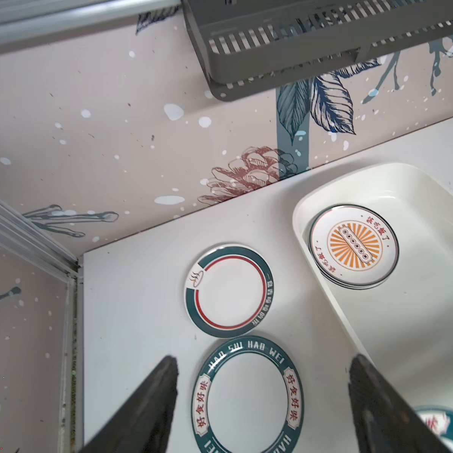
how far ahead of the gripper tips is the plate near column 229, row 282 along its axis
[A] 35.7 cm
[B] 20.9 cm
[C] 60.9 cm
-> [A] 35.7 cm
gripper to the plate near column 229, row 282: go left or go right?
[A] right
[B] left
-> [B] left
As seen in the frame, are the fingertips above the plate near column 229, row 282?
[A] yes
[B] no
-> [B] no
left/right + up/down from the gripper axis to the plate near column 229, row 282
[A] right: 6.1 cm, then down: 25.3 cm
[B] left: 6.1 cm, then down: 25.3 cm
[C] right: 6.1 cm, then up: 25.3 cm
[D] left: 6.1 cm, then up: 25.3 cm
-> [B] left: 6.1 cm, then down: 25.3 cm
